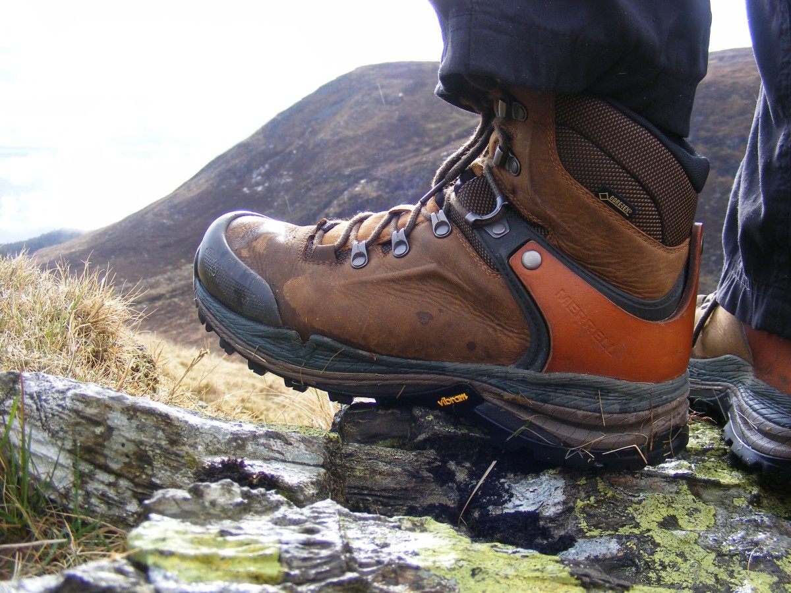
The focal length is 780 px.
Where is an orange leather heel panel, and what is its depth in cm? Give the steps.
Position in the image: (609, 323)
Edge pixels: (511, 266), (689, 350)
Size in pixels = sqrt((689 - 511)**2 + (350 - 266)**2) = 197 px
True size ~ 11.3 cm
Distance from the camera = focal length * true size / size in pixels = 780 * 11.3 / 197 = 44.7 cm
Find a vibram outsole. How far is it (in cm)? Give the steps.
Position in the image: (479, 396)
Edge pixels: (198, 317), (685, 439)
Size in pixels = sqrt((685 - 198)**2 + (439 - 317)**2) = 502 px
True size ~ 29.4 cm
Distance from the camera = focal length * true size / size in pixels = 780 * 29.4 / 502 = 45.7 cm
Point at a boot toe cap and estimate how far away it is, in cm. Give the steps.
Position in the image: (234, 274)
Edge pixels: (207, 229), (264, 324)
Size in pixels = sqrt((264 - 207)**2 + (324 - 229)**2) = 111 px
True size ~ 7.3 cm
Distance from the camera = focal length * true size / size in pixels = 780 * 7.3 / 111 = 51.3 cm
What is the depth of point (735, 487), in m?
0.459
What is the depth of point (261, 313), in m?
0.500
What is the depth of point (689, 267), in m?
0.457
